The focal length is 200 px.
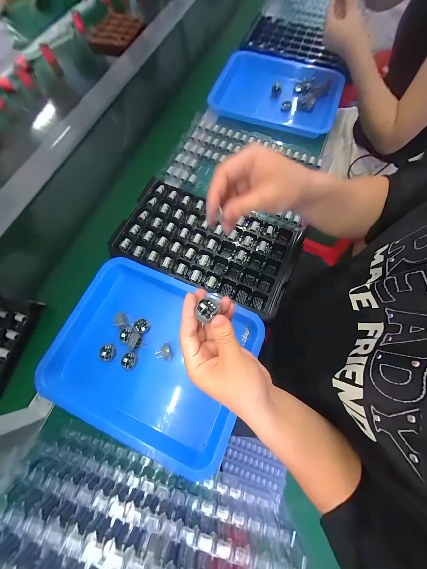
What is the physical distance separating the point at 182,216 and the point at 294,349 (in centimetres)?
38.0

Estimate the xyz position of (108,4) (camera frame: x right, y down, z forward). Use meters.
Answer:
(-0.400, -1.066, 0.752)

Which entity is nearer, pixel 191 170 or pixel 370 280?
pixel 370 280

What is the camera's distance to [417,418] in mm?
162

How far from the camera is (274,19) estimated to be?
2.004 ft

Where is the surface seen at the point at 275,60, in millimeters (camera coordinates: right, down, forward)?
(180, -651, 574)

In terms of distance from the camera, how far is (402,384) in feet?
0.589

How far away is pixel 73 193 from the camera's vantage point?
1.513m

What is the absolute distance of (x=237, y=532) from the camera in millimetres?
238

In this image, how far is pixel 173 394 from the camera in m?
0.343

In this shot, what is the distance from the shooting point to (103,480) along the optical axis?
25.1 centimetres

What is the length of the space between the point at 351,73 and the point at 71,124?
4.894ft

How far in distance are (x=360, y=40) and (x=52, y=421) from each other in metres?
1.084

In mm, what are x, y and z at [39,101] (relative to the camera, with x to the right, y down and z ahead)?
(-646, -680, 734)

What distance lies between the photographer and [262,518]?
259 millimetres

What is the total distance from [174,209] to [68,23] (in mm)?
947

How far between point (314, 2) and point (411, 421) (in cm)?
117.4

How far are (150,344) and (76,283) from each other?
1.862 meters

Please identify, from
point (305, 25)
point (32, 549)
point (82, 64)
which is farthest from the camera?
point (82, 64)

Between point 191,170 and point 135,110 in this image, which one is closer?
point 191,170

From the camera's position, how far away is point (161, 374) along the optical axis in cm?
35.0

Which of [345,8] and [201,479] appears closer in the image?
[201,479]

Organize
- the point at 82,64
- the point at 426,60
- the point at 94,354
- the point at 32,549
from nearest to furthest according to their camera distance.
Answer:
the point at 32,549 → the point at 94,354 → the point at 426,60 → the point at 82,64
